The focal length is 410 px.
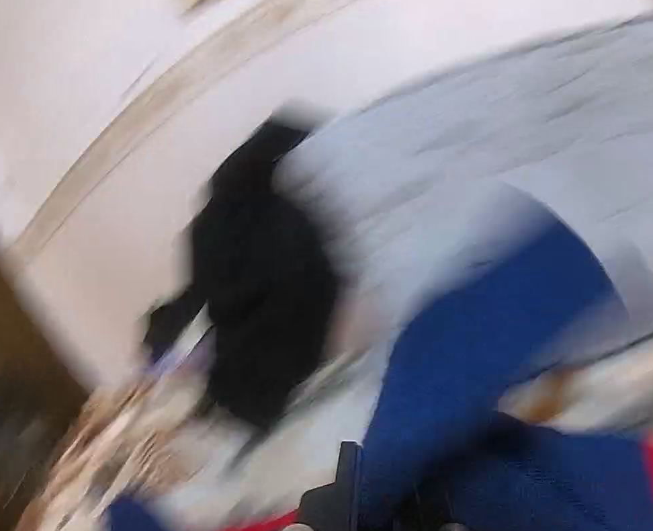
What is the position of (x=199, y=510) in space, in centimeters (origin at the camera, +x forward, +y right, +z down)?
(40.3, -15.5, 27.5)

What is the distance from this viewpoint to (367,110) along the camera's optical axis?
18.16 inches

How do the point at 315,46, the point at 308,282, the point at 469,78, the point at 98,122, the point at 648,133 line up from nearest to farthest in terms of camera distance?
the point at 648,133 → the point at 469,78 → the point at 308,282 → the point at 315,46 → the point at 98,122

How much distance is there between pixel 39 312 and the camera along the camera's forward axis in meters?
1.104

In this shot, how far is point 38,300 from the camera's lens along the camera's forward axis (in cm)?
110.9

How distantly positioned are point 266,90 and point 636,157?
0.656 m

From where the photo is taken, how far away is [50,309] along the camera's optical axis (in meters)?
1.141

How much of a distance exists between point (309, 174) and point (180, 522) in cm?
44.3

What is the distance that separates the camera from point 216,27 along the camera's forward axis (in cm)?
72.5

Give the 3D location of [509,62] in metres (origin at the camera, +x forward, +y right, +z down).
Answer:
(0.385, 0.190, -0.233)

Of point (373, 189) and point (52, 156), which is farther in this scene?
point (52, 156)

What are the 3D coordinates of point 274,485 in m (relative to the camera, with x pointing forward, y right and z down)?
(0.390, -0.059, 0.228)

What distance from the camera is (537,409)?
301 millimetres

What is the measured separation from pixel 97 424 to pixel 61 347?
1.993 ft

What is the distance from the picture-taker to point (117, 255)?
1038 mm

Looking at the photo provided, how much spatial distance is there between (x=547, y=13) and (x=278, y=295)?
66.6cm

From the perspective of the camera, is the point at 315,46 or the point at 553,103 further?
the point at 315,46

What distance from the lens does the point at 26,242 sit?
1112 mm

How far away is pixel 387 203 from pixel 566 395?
24.7 cm

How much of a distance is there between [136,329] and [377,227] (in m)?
0.975

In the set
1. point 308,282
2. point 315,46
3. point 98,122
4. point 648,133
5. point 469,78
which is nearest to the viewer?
point 648,133

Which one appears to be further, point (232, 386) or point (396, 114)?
point (232, 386)

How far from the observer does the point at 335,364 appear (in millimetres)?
537
